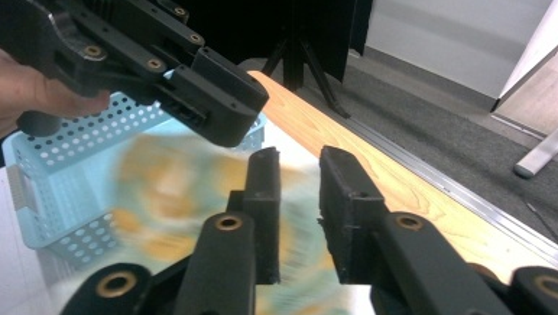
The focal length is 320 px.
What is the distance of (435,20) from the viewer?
60.39 inches

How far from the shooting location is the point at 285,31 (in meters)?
1.513

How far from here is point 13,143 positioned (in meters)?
0.400

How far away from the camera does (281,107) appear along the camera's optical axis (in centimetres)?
59.7

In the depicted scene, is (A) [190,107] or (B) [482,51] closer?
(A) [190,107]

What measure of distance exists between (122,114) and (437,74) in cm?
164.0

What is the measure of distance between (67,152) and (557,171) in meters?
1.652

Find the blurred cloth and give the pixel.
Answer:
(161, 178)

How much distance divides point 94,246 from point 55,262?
7.6 cm

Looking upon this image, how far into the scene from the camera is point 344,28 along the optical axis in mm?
1420

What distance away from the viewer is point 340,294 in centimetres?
33.2

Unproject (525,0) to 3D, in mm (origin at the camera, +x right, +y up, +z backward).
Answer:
(964, 615, -1244)

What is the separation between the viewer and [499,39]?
1.373 m

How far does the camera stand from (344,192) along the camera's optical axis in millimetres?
76

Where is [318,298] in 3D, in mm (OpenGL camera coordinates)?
(41, -147, -328)

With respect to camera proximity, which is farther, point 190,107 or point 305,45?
point 305,45

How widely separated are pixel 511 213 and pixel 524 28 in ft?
2.489

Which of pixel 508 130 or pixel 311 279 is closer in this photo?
pixel 311 279
